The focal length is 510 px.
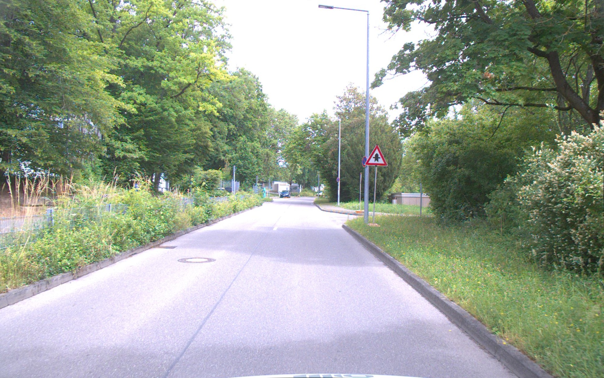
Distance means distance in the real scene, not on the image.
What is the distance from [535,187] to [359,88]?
171 ft

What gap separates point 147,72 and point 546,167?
30.0 meters

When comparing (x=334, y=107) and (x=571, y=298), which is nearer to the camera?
(x=571, y=298)

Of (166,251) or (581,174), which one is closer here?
(581,174)

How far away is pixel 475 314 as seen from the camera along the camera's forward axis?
585cm

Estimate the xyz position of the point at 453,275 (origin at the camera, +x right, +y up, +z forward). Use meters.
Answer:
(2.15, -1.24, 7.44)

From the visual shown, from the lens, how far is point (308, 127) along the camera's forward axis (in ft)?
202

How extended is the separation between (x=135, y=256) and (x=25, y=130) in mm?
10557

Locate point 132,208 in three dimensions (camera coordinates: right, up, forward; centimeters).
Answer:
(-417, -52, 1213)

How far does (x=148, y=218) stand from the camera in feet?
41.0

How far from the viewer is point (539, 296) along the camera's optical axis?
19.1 ft

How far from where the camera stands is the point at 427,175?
20.5 meters

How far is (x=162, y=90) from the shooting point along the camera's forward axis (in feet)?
127

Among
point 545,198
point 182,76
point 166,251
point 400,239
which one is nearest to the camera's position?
point 545,198

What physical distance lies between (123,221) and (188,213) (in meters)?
7.38

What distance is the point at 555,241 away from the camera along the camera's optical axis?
851 cm

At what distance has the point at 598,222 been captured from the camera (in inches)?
279

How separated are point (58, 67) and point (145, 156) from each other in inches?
582

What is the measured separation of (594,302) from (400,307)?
7.96 ft

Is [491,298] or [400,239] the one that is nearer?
[491,298]

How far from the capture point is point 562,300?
5.31 metres

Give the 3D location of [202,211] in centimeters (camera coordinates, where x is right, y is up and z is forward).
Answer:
(-395, -91, 1915)

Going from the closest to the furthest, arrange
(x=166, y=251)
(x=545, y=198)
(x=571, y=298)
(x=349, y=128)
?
(x=571, y=298) < (x=545, y=198) < (x=166, y=251) < (x=349, y=128)
